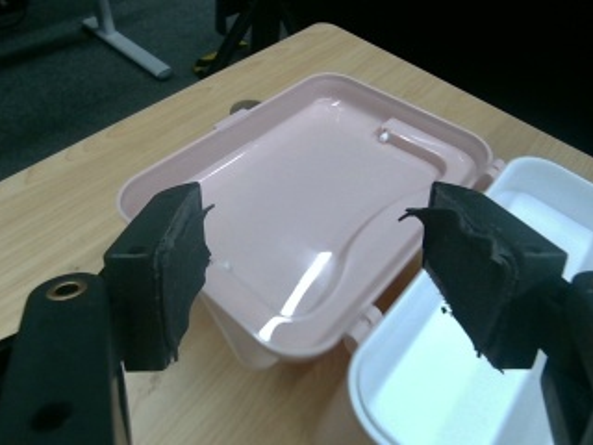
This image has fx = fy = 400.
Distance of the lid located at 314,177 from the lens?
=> 11.6 inches
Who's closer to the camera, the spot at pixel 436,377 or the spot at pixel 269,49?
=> the spot at pixel 436,377
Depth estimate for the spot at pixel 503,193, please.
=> 10.6 inches
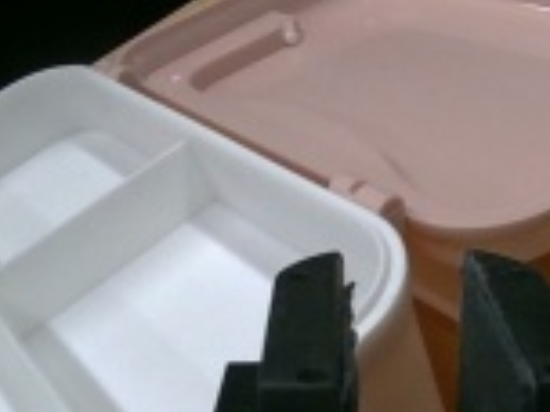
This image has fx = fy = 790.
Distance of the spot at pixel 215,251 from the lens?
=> 9.3 inches
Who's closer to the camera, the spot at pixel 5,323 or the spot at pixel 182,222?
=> the spot at pixel 5,323
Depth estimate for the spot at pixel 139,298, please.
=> 9.1 inches
